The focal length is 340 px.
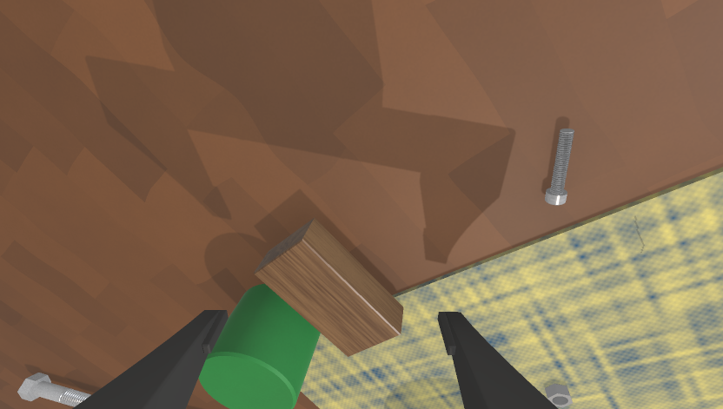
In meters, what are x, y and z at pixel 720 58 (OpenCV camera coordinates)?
(0.095, -0.039, 0.091)

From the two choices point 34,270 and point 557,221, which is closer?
point 557,221

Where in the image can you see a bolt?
(560,168)

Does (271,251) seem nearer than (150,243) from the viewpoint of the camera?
Yes

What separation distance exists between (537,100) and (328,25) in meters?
0.068

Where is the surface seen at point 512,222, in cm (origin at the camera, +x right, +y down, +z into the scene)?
(5.5, 0.7, 12.5)

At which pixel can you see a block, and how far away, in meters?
[331,289], 0.134 meters

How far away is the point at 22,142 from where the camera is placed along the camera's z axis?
15.0cm

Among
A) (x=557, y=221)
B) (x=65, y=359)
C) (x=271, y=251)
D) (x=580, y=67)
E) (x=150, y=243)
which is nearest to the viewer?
(x=580, y=67)

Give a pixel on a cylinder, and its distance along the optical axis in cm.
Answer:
(260,355), 12.9 cm

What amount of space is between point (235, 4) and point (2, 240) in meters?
0.195

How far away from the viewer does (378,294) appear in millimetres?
143

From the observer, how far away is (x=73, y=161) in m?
0.150

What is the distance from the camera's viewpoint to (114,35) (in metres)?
0.118

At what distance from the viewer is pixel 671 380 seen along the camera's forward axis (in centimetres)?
14.6

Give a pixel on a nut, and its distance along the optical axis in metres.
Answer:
(559, 395), 0.156 metres

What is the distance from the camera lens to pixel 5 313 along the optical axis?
0.225 metres

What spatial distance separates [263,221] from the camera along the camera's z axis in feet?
0.481

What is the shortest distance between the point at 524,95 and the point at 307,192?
0.271ft

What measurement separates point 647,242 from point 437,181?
0.075 meters

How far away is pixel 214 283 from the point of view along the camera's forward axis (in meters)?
0.172
